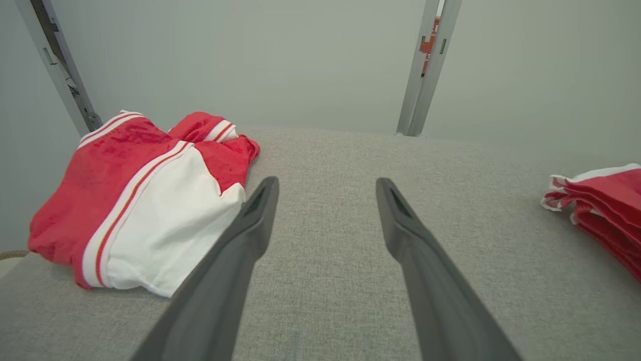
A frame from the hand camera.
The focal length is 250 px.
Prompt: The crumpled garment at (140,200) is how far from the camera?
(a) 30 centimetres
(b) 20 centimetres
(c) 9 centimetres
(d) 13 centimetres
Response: b

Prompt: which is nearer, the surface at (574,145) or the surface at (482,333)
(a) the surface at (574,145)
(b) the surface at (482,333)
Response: b

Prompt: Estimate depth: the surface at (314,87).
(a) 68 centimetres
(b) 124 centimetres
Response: a

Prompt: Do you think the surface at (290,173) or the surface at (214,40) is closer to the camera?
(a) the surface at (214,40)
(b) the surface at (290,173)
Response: b

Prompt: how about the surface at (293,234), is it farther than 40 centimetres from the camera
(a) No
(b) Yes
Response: a

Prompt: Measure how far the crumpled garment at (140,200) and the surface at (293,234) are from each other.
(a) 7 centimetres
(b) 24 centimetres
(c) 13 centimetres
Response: c

